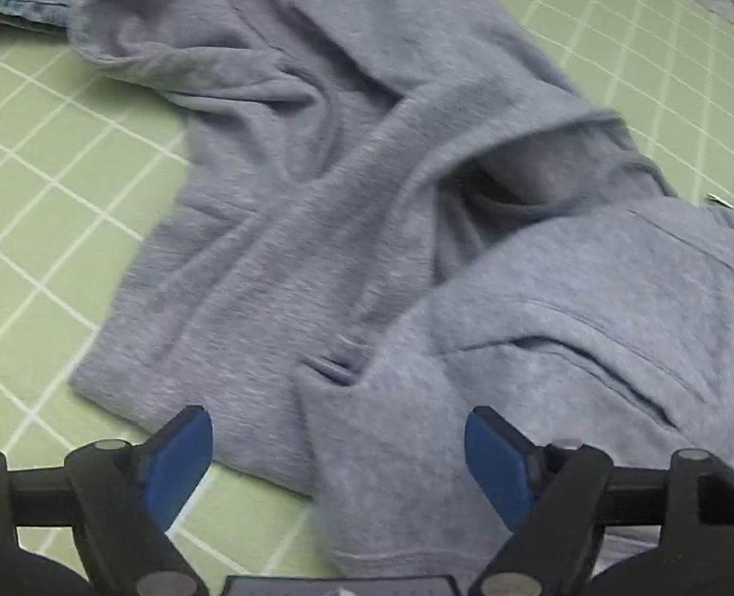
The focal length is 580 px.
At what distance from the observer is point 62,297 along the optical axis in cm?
22.6

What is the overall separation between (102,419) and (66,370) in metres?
0.026

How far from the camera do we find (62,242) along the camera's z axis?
237 mm

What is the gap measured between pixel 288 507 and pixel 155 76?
20.9 centimetres

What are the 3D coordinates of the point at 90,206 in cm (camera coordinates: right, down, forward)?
(-12.9, -4.2, 24.8)

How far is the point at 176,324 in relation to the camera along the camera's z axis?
0.702ft

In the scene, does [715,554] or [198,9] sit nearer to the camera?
[715,554]

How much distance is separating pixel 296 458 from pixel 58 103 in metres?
0.228

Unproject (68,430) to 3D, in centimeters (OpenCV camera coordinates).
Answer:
(-11.6, 5.2, 20.3)

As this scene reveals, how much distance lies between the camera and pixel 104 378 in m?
0.205

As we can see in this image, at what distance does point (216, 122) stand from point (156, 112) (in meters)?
0.039

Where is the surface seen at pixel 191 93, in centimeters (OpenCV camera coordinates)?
(-8.7, -10.2, 26.9)

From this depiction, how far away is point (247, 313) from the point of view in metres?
0.212

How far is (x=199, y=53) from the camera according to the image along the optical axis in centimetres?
25.7

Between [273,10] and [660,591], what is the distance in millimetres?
324

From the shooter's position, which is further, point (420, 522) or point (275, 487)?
point (275, 487)

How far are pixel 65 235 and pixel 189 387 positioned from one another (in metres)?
0.101

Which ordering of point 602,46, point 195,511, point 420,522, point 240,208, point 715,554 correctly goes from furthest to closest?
1. point 602,46
2. point 240,208
3. point 195,511
4. point 420,522
5. point 715,554

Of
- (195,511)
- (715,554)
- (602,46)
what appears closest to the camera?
(715,554)

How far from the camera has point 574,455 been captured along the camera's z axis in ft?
0.317

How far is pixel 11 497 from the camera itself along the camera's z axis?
0.076 m

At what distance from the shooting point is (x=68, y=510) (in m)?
0.082

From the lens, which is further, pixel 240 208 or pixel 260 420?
pixel 240 208
